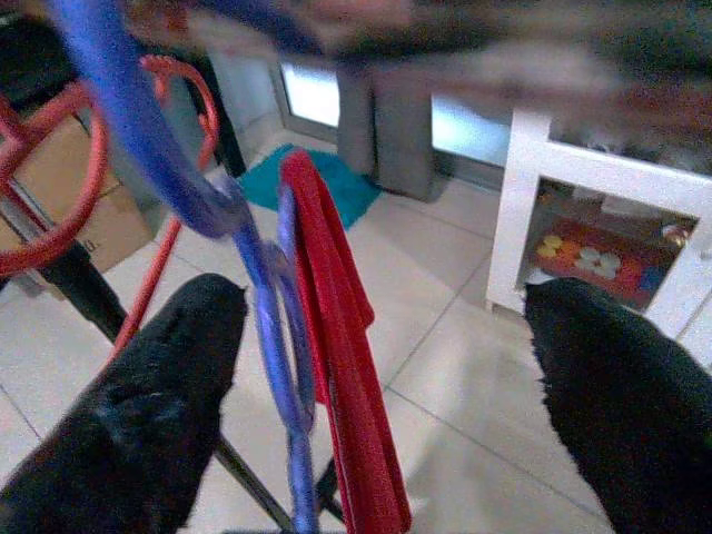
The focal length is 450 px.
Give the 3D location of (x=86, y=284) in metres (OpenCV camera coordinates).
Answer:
(-0.191, 0.015, 0.314)

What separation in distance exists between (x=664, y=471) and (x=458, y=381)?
943 millimetres

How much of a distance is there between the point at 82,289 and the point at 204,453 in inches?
11.61

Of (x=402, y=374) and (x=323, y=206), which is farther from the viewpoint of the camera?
(x=402, y=374)

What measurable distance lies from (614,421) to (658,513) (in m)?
0.013

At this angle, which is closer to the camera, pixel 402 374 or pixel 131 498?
pixel 131 498

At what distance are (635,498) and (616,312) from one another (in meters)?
0.030

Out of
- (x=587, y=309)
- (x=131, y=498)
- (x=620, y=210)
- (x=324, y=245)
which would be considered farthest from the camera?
(x=620, y=210)

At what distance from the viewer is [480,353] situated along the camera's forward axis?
995 millimetres

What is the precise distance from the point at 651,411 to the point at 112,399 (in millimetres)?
76

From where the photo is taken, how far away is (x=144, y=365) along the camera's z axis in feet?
0.218

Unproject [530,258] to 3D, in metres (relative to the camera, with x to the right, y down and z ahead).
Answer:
(0.364, -0.009, 0.947)

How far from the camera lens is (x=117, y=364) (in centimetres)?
6.7

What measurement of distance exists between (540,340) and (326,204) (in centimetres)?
12.4

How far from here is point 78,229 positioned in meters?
0.170

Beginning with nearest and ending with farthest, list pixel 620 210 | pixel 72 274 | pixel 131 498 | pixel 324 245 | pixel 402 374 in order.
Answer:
pixel 131 498 → pixel 324 245 → pixel 72 274 → pixel 620 210 → pixel 402 374

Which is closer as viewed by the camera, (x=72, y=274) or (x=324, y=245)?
(x=324, y=245)

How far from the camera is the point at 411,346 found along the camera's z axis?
40.57 inches

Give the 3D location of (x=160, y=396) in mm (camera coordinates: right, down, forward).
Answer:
(-28, 19, 64)

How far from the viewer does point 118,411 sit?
60 millimetres

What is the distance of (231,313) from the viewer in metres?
0.092

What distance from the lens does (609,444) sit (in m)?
0.072

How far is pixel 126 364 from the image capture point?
6.7cm
